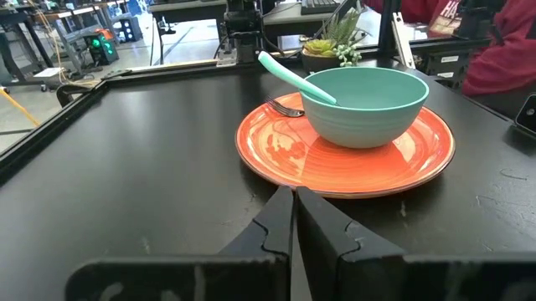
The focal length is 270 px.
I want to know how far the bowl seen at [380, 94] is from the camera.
35.5cm from the camera.
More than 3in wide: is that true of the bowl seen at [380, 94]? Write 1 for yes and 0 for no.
1
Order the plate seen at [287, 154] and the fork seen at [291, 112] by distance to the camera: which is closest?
That's the plate.
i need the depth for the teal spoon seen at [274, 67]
Close to 31.0cm.
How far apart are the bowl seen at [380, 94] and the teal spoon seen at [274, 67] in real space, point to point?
Roughly 14.9cm in a straight line.
